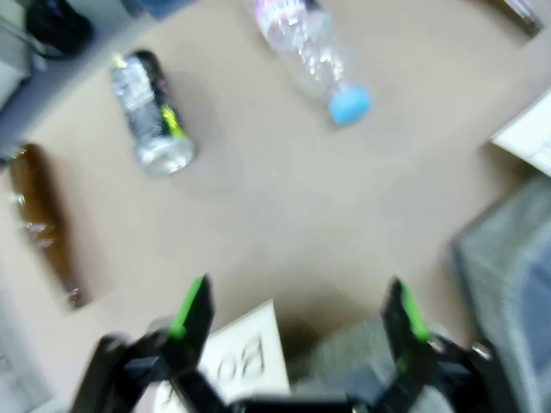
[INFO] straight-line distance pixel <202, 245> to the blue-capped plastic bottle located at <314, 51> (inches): 7.9
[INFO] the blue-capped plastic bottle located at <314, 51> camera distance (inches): 10.0
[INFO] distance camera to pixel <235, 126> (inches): 10.6
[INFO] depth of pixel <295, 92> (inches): 10.3
